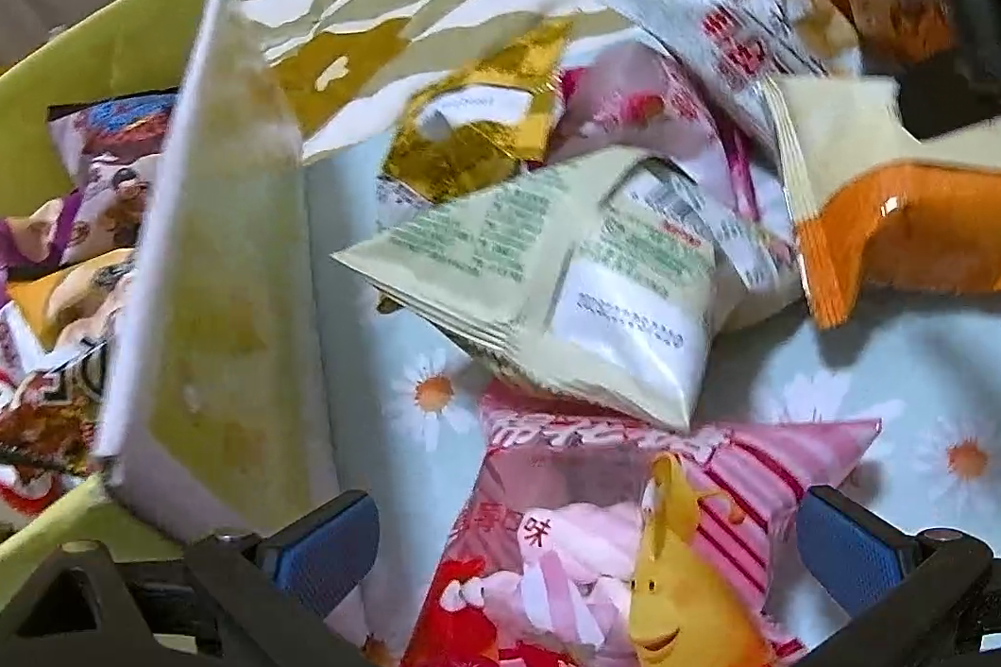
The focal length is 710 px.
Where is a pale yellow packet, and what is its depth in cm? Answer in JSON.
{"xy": [591, 275], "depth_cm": 16.2}
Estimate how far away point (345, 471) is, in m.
0.230
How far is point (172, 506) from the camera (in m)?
0.111
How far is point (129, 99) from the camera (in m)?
0.257
